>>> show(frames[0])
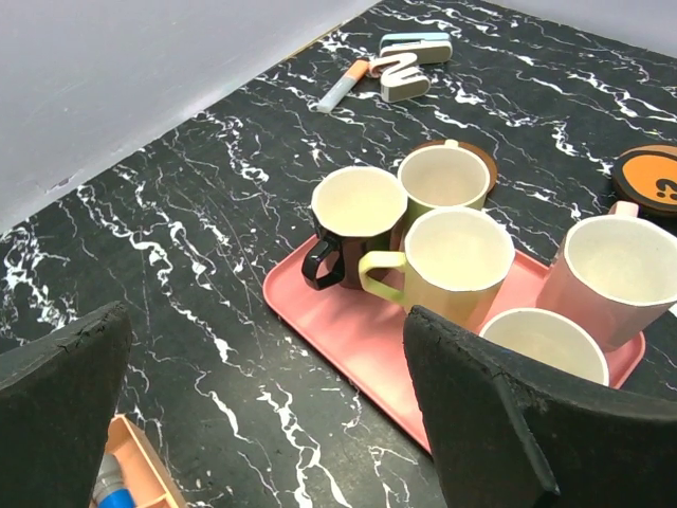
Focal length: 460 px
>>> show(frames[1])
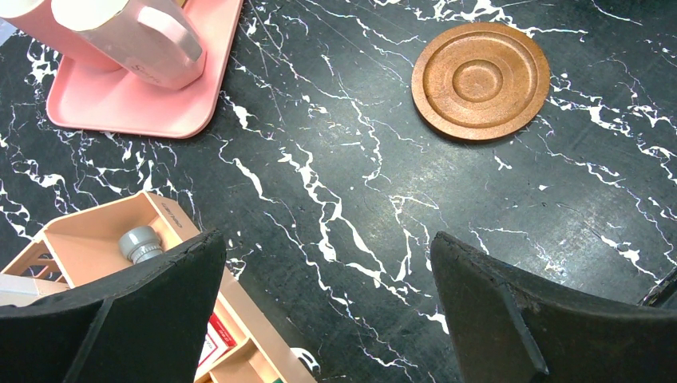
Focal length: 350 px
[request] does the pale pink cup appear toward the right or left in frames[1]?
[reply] Left
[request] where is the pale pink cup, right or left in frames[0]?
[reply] Right
